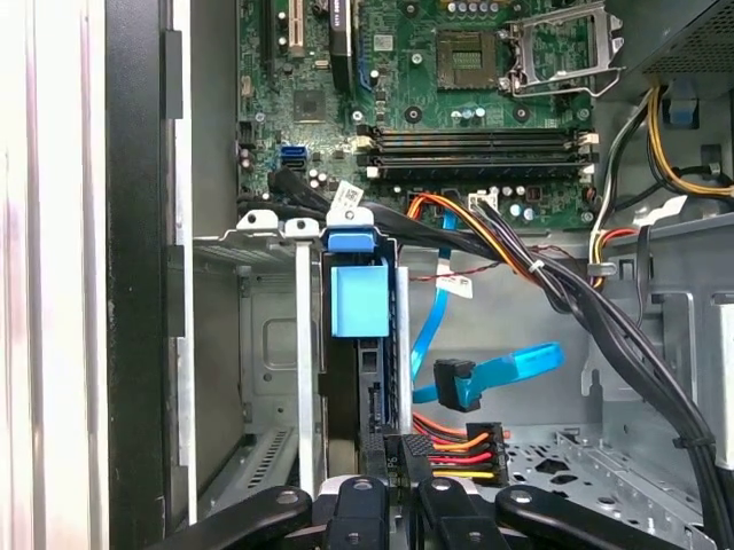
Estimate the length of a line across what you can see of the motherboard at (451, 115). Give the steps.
True span ≈ 24.3 cm
Edges: (239, 115), (592, 115)
Apparent span = 592 - 239 = 353 px
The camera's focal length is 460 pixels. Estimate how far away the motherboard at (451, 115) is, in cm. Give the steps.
Depth = focal length × true span / apparent span = 460 × 24.3 / 353 = 31.7 cm
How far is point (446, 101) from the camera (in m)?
0.31
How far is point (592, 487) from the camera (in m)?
0.24
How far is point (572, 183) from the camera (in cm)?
31.2
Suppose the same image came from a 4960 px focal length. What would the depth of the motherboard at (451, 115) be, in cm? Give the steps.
Depth = focal length × true span / apparent span = 4960 × 24.3 / 353 = 341.4 cm
